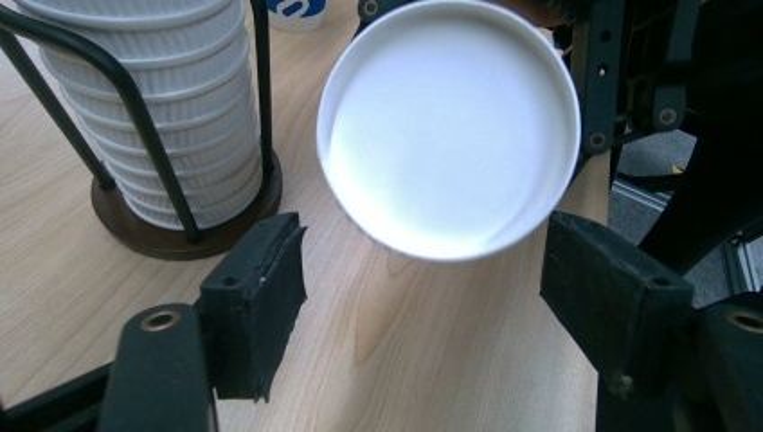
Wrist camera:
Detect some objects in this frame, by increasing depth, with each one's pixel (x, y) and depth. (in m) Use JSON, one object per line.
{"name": "stacked white ribbed cup", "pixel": [188, 60], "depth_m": 0.143}
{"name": "black wire cup holder", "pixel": [110, 209], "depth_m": 0.218}

